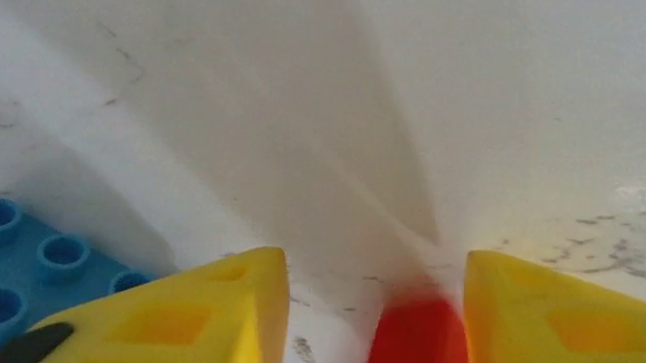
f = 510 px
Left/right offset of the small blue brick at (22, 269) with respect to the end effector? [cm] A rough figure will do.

Left 7cm

